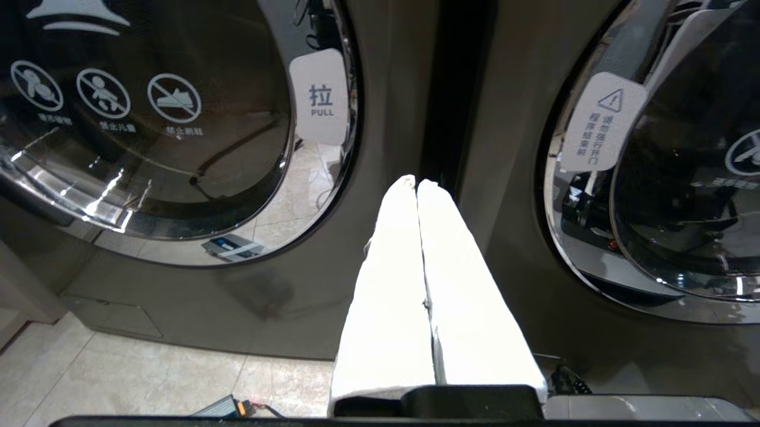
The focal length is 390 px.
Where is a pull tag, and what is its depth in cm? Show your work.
Pixel: (320, 98)
Edges: (315, 52), (325, 144)
Apparent size = sqrt((325 - 315)^2 + (144 - 52)^2) = 93 px
Physical size: about 9.4 cm
Distance from the camera = focal length * physical size / apparent size = 390 * 9.4 / 93 = 39.4 cm
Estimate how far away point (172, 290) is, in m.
0.64
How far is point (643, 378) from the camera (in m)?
0.67
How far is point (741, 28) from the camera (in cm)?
30.5
